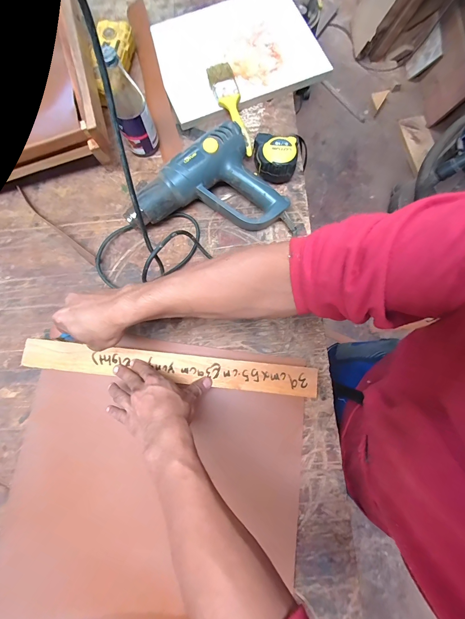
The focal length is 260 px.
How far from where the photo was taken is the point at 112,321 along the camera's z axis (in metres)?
0.312

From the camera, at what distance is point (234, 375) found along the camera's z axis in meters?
0.431

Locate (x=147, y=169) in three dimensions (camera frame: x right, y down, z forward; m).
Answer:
(-0.177, -0.290, 0.544)

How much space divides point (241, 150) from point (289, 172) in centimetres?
9.5

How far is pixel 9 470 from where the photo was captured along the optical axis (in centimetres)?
43.8

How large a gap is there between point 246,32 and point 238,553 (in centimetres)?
88.4

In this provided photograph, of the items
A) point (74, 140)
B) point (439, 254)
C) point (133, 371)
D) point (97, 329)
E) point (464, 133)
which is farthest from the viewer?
point (464, 133)

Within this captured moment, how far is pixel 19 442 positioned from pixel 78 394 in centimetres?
13.3

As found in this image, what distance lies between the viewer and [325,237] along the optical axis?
24.6 cm

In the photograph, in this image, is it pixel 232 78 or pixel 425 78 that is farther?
pixel 425 78

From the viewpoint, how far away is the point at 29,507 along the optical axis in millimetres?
430

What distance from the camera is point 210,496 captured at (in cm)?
24.5

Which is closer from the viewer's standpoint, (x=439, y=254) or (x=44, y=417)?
(x=439, y=254)

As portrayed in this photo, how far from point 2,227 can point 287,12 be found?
0.761m

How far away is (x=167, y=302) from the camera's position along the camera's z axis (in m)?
0.299

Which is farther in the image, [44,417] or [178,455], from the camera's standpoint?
[44,417]

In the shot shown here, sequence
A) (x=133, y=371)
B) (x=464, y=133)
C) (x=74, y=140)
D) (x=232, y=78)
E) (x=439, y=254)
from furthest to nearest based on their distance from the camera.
(x=464, y=133), (x=232, y=78), (x=74, y=140), (x=133, y=371), (x=439, y=254)

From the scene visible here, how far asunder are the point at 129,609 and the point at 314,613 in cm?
28.1

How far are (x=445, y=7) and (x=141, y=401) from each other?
7.633 feet

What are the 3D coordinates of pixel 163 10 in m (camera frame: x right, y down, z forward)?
(-0.165, -0.720, 0.632)

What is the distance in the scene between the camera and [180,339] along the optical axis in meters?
0.473

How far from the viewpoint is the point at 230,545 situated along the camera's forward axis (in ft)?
0.698

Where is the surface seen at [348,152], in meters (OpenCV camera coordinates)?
(0.681, -0.928, 1.549)
